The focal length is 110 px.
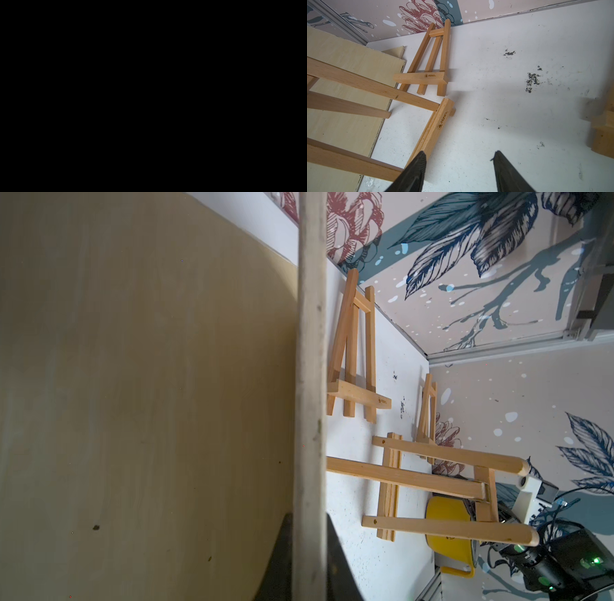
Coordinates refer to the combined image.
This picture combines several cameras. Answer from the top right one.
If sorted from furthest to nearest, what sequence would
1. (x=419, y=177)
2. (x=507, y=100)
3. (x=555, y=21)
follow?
(x=555, y=21), (x=507, y=100), (x=419, y=177)

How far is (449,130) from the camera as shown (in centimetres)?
26.2

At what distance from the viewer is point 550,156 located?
184 mm

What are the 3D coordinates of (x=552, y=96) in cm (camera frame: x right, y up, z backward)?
(18.7, -0.3, -21.7)

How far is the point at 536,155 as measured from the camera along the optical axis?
0.190m

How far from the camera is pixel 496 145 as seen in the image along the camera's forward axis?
21.6cm

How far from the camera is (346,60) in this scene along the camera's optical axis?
35.6 cm

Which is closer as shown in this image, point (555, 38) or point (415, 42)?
point (555, 38)

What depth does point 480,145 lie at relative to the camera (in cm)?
22.6

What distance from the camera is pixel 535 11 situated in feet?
1.042

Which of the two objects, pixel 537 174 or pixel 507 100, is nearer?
pixel 537 174

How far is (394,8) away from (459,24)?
0.945 feet

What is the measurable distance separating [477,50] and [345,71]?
0.296 metres

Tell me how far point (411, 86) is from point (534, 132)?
1.173 feet

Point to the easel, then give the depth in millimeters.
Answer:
(438, 126), 209 millimeters

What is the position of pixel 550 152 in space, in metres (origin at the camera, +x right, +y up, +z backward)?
(0.158, -0.092, -0.186)

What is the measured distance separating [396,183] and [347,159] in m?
0.155

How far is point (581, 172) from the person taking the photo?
16.5cm
